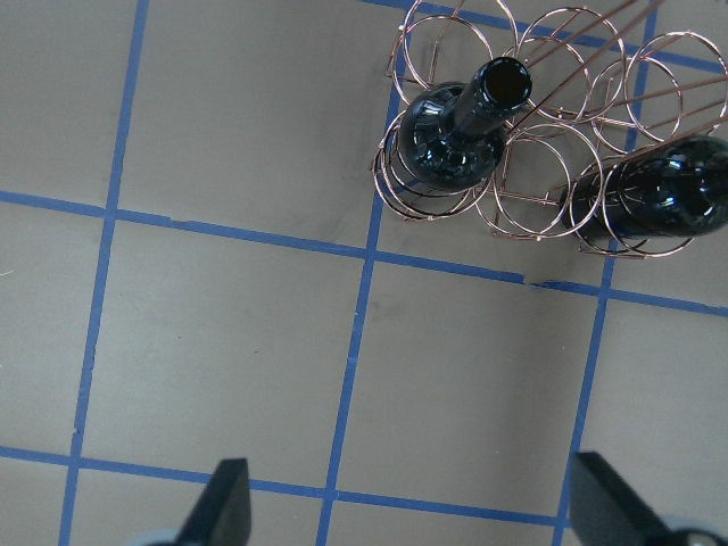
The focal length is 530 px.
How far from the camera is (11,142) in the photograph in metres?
0.477

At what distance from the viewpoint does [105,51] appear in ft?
1.568

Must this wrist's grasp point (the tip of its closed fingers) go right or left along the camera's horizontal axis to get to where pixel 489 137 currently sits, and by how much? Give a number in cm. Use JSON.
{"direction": "right", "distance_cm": 6.2}

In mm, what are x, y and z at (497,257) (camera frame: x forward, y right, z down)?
(518, 125, -12)

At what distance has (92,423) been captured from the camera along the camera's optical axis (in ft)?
1.634

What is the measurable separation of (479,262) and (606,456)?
24.3 centimetres

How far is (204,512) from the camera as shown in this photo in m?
0.115

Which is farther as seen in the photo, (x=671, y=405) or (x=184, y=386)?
(x=671, y=405)

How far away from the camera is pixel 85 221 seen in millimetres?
486

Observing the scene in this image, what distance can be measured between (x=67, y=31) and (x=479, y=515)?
0.608 m

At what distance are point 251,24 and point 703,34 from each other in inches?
17.50

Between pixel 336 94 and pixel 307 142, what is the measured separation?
0.172 feet

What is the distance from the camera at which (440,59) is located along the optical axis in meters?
0.502

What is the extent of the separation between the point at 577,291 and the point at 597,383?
0.097m

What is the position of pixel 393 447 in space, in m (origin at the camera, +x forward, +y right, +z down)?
(0.521, 0.022, 0.177)

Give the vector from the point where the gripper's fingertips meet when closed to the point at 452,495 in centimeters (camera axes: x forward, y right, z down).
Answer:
(36.9, 7.1, 16.8)

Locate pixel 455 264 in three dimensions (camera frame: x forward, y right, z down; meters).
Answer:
(0.515, 0.083, -0.005)

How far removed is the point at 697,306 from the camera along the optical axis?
21.13 inches

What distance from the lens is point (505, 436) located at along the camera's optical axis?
0.529 metres

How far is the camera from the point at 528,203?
0.517 meters

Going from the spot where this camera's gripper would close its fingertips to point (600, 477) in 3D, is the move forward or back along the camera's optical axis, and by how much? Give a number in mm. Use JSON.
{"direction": "back", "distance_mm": 31}

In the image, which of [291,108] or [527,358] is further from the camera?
[527,358]

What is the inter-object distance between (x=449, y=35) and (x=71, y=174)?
377mm

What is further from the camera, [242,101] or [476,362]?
[476,362]

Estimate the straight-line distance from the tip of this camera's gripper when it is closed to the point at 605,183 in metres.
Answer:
0.330
